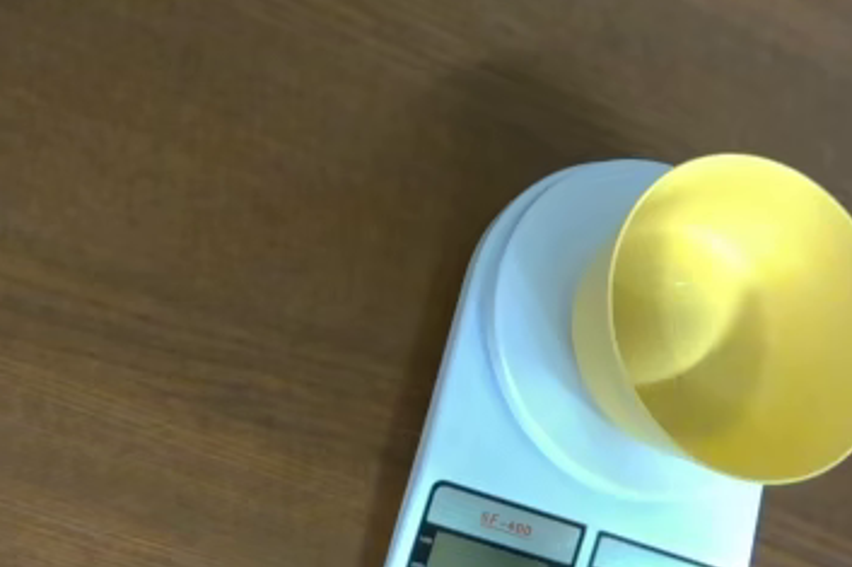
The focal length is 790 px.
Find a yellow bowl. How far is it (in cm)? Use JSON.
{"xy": [730, 302], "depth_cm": 32.5}
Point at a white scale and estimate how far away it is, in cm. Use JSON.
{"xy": [570, 532], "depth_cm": 31.7}
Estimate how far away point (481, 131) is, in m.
0.362
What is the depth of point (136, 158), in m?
0.322
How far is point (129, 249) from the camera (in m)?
0.316
